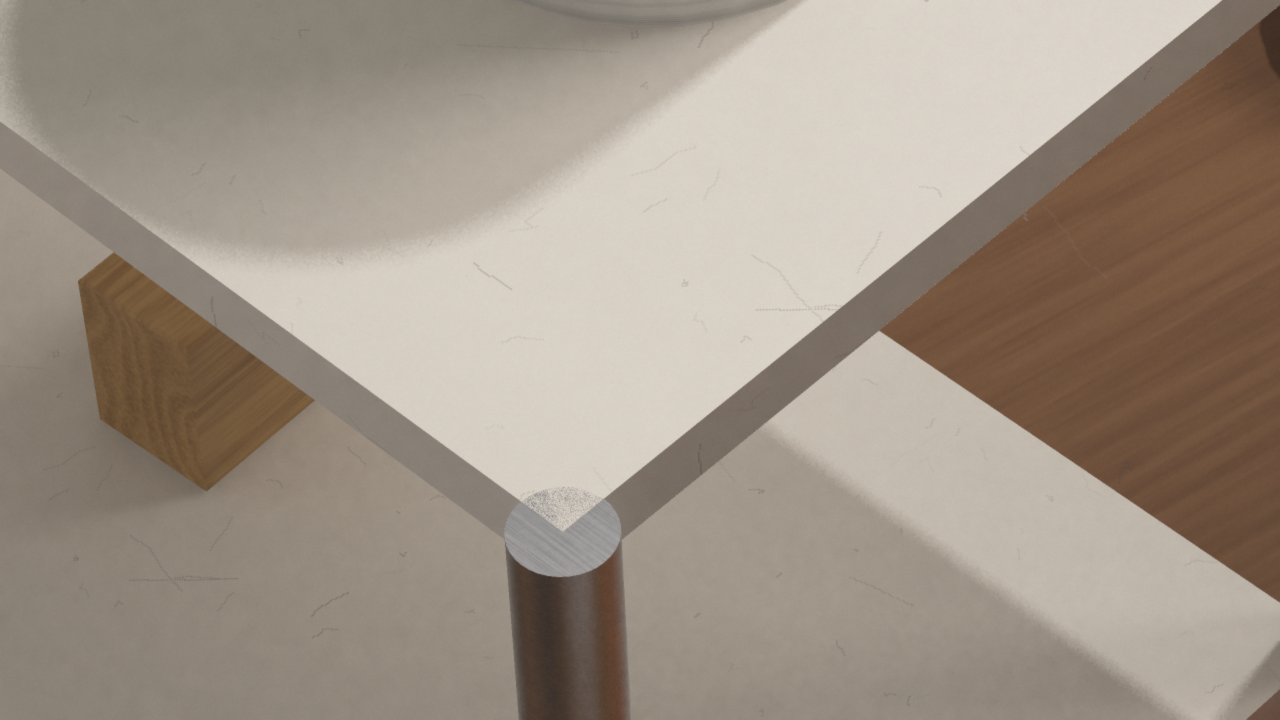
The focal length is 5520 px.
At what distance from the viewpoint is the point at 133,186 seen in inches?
34.07

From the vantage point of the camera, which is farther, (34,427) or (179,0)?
(34,427)

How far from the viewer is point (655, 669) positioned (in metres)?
1.06

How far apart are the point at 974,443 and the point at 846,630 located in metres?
0.05

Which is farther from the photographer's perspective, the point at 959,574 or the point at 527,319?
the point at 959,574

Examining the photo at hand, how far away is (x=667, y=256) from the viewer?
2.795 feet

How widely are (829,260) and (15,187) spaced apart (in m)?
0.34

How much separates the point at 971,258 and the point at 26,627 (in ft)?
0.71

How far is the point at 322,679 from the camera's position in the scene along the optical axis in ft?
3.49

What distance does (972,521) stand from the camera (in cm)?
108.6

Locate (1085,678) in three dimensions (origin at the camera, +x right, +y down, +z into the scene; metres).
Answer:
(0.085, 0.061, 1.059)

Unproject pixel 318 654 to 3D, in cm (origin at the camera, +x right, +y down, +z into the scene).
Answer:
(-6.2, 5.7, 106.9)

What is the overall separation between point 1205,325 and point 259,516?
0.20 metres

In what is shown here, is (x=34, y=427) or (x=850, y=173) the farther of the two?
(x=34, y=427)

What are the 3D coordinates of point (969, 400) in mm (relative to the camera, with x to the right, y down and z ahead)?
(66, 8, 1107)

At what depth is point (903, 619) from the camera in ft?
3.51

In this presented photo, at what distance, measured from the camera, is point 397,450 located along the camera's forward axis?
84.0cm

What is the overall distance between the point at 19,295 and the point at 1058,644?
230 mm

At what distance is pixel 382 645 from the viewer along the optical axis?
107.0cm

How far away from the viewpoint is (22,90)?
2.888 ft

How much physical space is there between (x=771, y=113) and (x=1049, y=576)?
0.23 m
